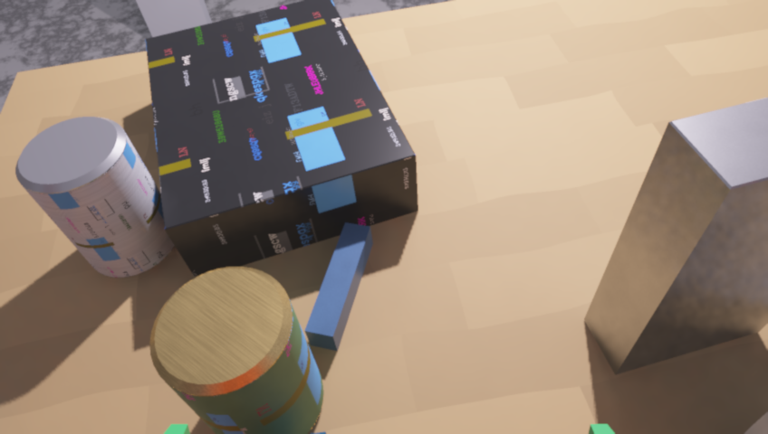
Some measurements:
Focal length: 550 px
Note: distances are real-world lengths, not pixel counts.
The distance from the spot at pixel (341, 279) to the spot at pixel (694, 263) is 22.5 centimetres.
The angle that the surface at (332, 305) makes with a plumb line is 90°.
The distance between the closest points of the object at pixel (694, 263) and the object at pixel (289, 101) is 15.4 centimetres.
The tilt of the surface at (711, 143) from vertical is 90°.
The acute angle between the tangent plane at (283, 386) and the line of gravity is 0°.
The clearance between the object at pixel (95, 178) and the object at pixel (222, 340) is 11.6 centimetres.
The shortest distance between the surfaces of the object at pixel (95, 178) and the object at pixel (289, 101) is 0.7 centimetres.
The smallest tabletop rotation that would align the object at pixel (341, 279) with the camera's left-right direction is 76°.
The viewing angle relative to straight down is 39°.
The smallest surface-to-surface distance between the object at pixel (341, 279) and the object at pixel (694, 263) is 16.4 centimetres.
